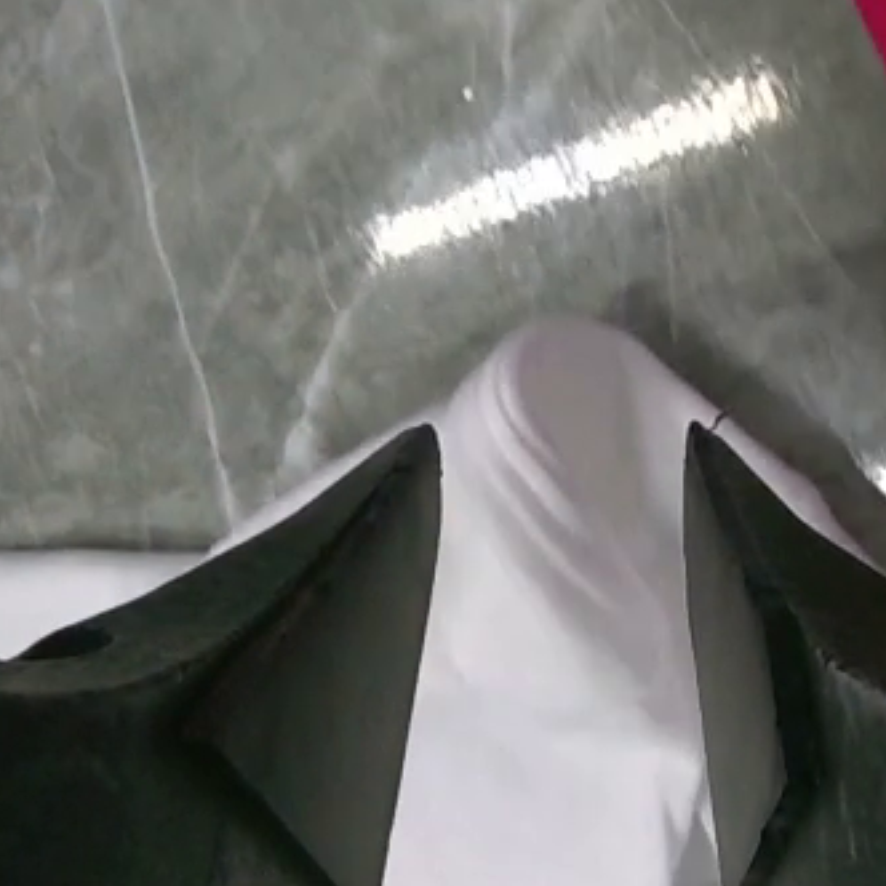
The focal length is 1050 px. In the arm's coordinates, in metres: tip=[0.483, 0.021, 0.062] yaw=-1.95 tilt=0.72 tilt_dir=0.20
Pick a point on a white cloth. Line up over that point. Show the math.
White cloth: at (553, 777)
Going straight down, the gripper lands at: (660, 378)
Error right in the picture ≈ -0.025 m
Error up in the picture ≈ -0.096 m
Picture right, in the arm's axes = (cos(yaw), sin(yaw)) = (cos(-1.95), sin(-1.95)) = (-0.370, -0.929)
Picture up, in the arm's axes = (-sin(yaw), cos(yaw)) = (0.929, -0.370)
Move = error right · picture right + error up · picture up = -0.025 · (-0.370, -0.929) + (-0.096) · (0.929, -0.370) = (-0.080, 0.059) m
New position = tip + move = (0.483, 0.021) + (-0.080, 0.059) = (0.403, 0.080) m
Length of the move = √((-0.080)² + 0.059²) = 0.099 m
Lined up already (within 0.02 m)? 0.099 ≥ 0.02, so no
